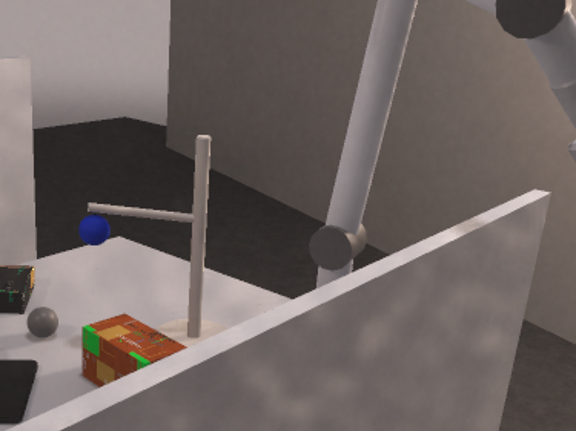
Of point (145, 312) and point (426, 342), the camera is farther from point (145, 312).
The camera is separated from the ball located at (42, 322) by 102 cm.
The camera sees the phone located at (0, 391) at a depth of 88 cm.
